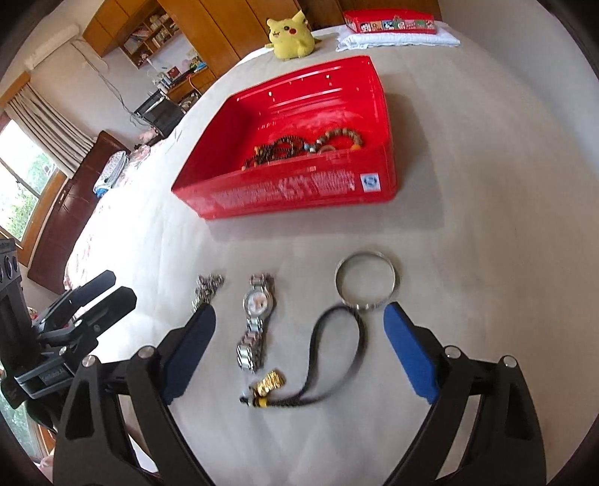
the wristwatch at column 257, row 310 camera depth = 19.5 cm
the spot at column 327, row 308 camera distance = 17.9 cm
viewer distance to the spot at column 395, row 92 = 27.4 cm
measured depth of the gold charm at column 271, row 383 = 16.2 cm
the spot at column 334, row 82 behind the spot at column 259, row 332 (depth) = 10.3 cm
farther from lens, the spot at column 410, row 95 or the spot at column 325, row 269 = The spot at column 410, row 95
